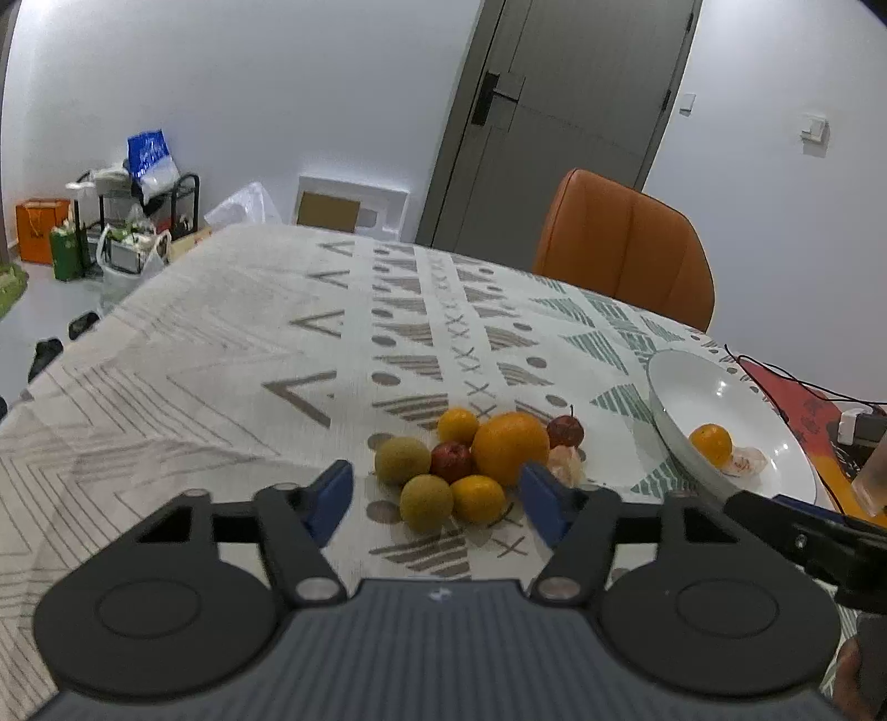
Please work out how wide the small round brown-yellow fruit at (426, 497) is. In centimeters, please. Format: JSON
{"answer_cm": 2.5}
